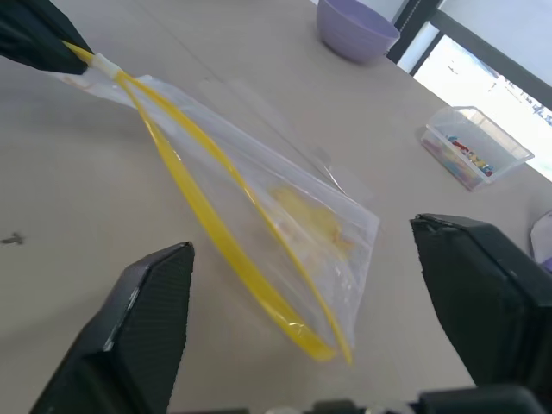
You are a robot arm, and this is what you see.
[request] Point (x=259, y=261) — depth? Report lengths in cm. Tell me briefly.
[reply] The camera is 18.8 cm from point (x=259, y=261).
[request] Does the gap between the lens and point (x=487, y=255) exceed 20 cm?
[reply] No
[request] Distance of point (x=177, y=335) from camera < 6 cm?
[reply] No
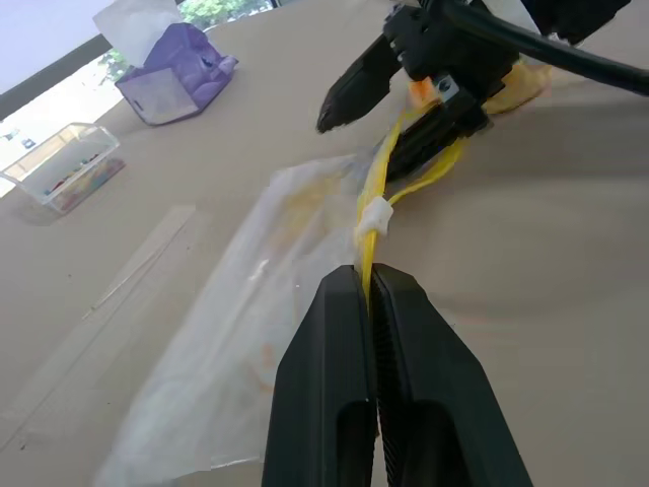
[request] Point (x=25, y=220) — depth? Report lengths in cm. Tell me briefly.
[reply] The camera is 40.7 cm from point (x=25, y=220).
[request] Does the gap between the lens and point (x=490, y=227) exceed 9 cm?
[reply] Yes
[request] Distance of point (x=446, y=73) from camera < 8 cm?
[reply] No
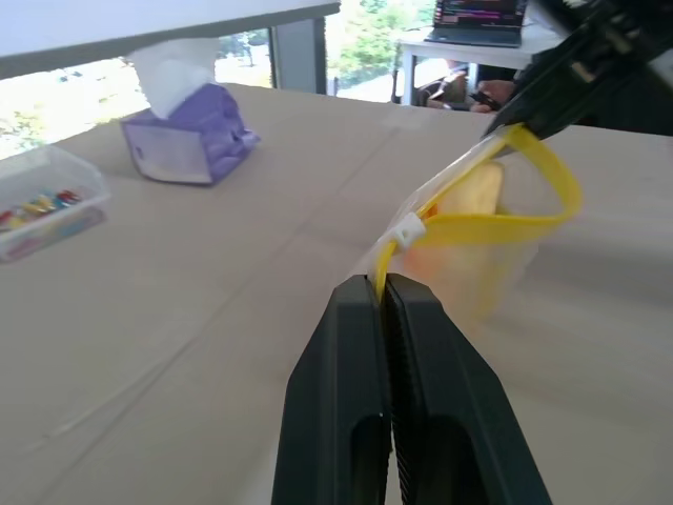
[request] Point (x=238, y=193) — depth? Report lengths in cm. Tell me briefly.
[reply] The camera is 39.3 cm from point (x=238, y=193).
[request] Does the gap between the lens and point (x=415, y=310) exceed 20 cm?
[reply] No
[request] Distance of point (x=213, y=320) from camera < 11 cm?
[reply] No
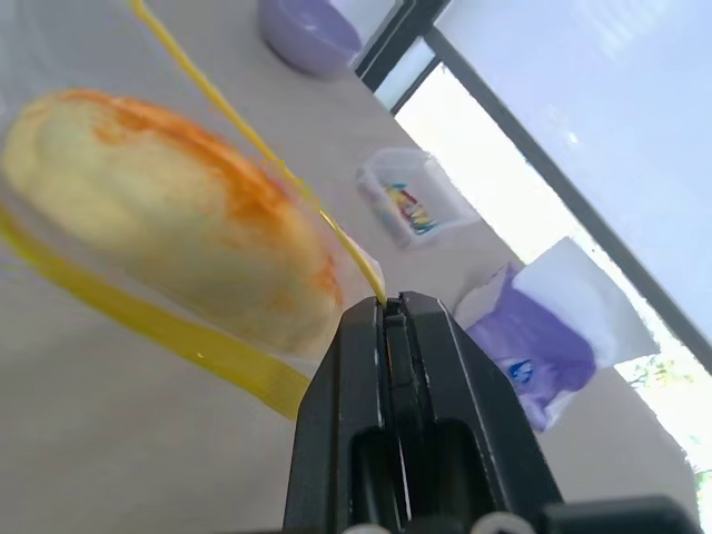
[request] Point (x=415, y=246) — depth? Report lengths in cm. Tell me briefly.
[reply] The camera is 41.0 cm from point (x=415, y=246).
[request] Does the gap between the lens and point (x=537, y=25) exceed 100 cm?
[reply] No
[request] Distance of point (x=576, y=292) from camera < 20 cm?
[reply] No
